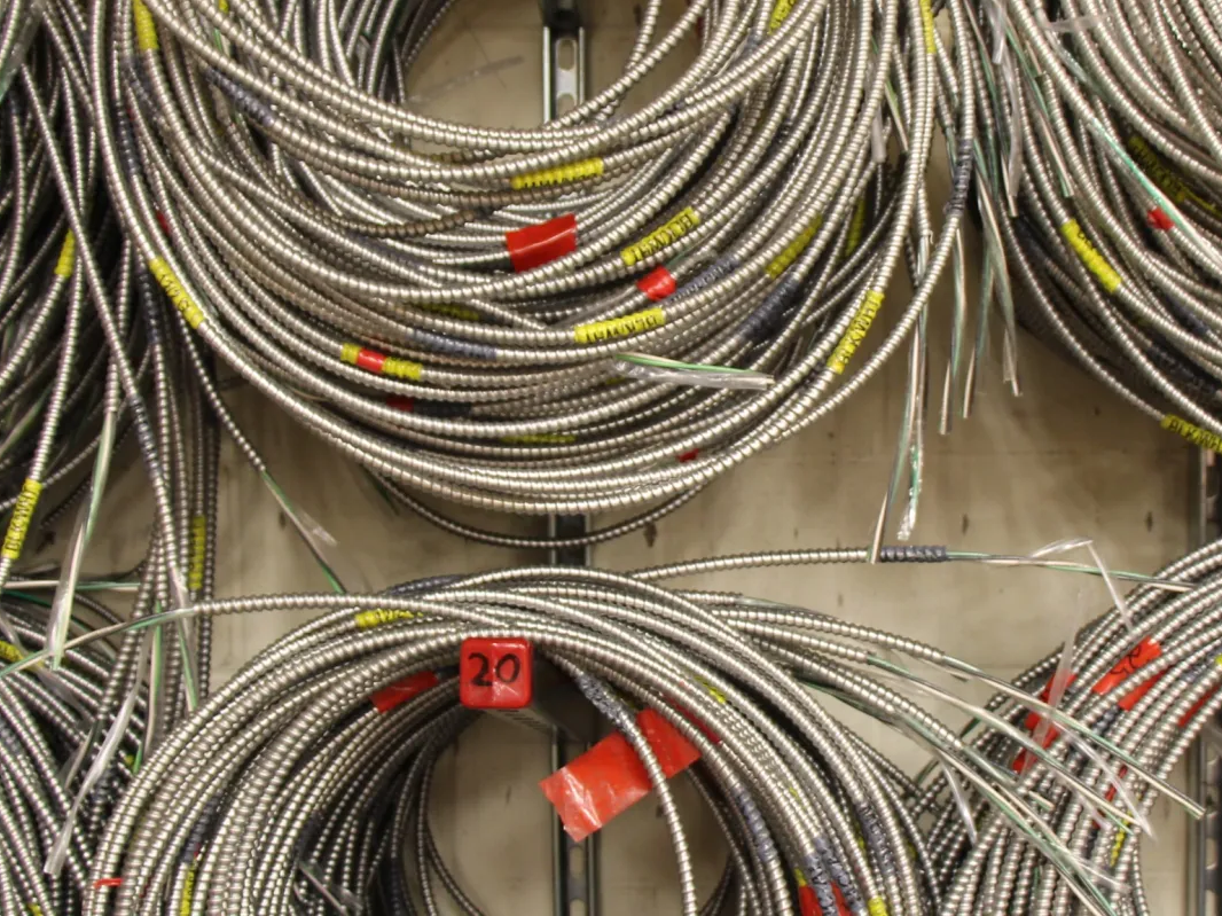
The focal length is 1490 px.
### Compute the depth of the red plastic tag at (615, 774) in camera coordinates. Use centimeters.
83.7

